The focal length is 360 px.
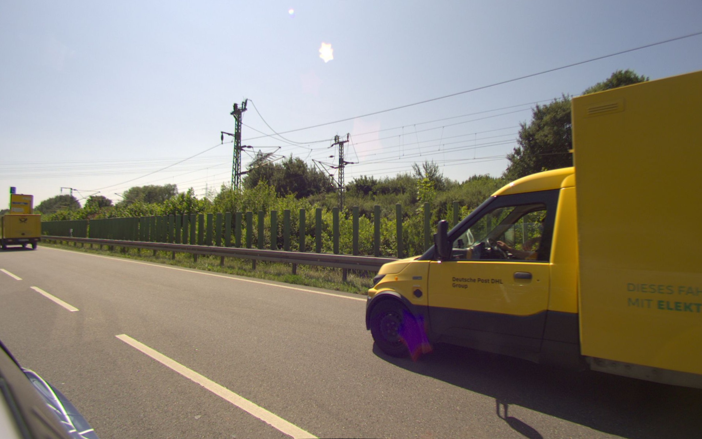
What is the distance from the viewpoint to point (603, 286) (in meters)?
2.80

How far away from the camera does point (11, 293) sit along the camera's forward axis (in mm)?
8377

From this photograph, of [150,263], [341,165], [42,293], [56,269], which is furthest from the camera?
[341,165]

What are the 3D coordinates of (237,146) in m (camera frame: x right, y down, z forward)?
(-8.83, -5.63, 29.67)

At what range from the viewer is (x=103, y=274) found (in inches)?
458

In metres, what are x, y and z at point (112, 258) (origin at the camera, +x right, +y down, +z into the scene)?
(-11.46, 1.91, 17.93)

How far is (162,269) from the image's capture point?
12805 mm

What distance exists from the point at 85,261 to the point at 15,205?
4782 cm

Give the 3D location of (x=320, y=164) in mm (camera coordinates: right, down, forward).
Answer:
(-2540, -5150, 36144)

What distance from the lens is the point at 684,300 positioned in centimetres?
250

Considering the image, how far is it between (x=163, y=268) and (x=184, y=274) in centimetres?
215

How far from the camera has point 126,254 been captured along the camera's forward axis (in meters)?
18.5

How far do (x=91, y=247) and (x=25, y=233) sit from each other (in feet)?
11.9

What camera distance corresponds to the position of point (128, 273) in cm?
1181

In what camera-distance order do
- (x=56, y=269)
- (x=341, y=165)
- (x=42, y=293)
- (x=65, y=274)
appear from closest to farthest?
(x=42, y=293)
(x=65, y=274)
(x=56, y=269)
(x=341, y=165)

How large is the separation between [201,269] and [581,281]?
38.9 ft

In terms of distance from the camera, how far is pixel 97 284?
955 centimetres

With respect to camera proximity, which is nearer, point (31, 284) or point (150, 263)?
point (31, 284)

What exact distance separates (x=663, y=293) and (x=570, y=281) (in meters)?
0.57

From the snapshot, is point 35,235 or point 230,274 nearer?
point 230,274

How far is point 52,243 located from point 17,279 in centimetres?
2465

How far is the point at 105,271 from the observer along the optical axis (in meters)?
12.5

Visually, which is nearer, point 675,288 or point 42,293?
point 675,288
